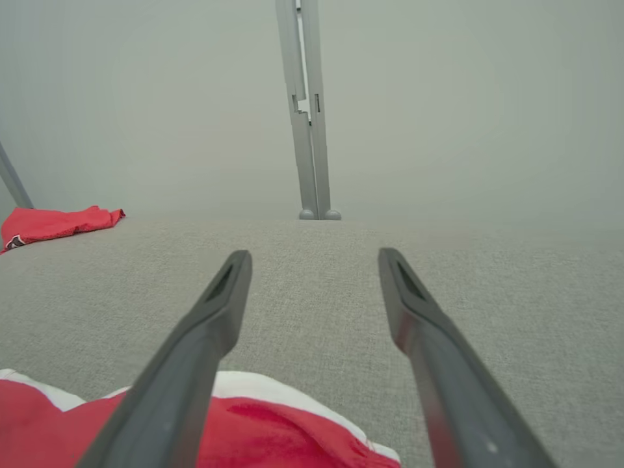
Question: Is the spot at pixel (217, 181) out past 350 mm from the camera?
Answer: Yes.

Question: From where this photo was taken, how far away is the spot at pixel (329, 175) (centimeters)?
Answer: Approx. 73.0 cm.

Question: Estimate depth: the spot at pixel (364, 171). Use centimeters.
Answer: Approx. 70.3 cm.

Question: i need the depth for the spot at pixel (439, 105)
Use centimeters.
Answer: Approx. 60.3 cm.

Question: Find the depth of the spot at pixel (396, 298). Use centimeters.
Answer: Approx. 9.0 cm.

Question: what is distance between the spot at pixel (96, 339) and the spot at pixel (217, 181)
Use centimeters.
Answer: Approx. 58.3 cm.

